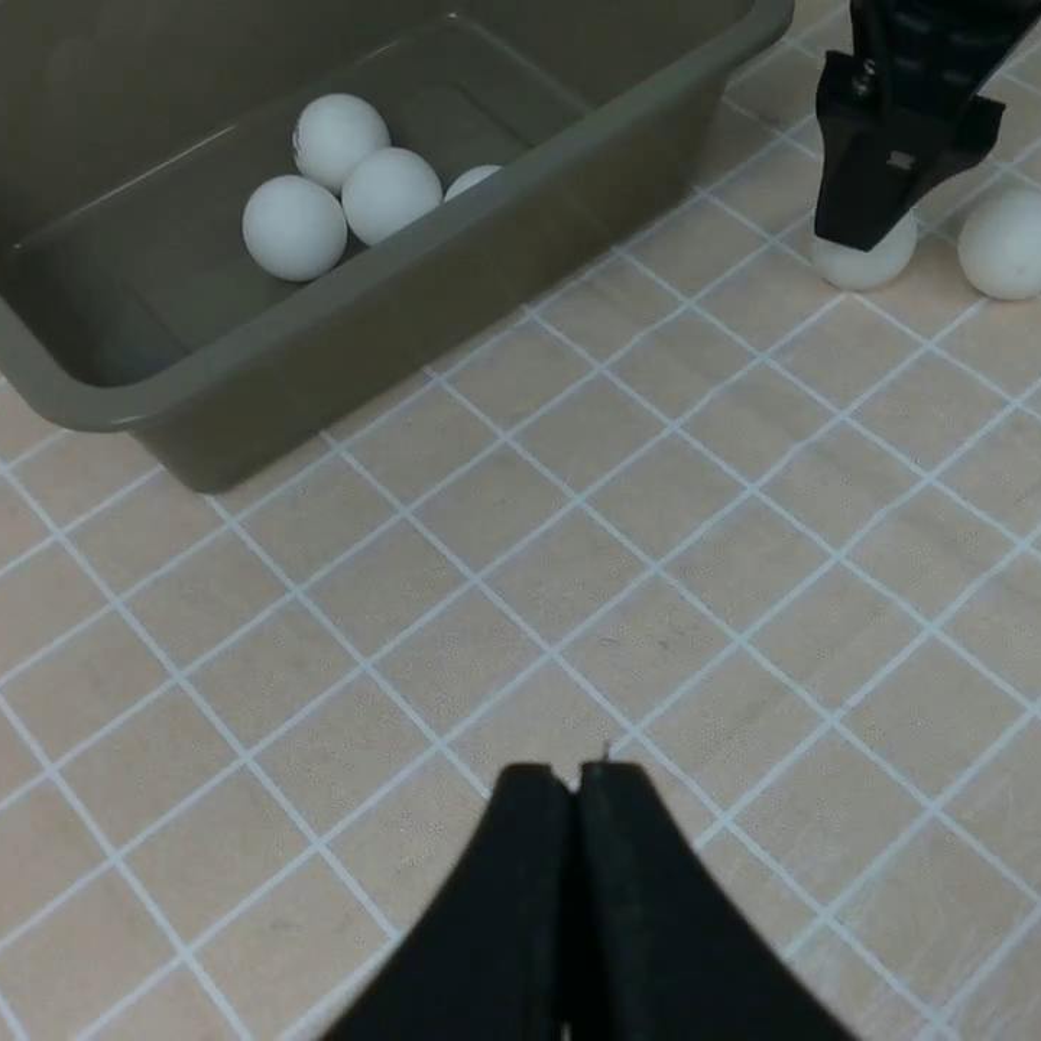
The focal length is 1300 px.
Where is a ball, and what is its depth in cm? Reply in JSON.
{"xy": [1018, 226], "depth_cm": 47.8}
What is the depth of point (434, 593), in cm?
44.3
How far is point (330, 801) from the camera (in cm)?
40.3
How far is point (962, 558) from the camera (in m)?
0.439
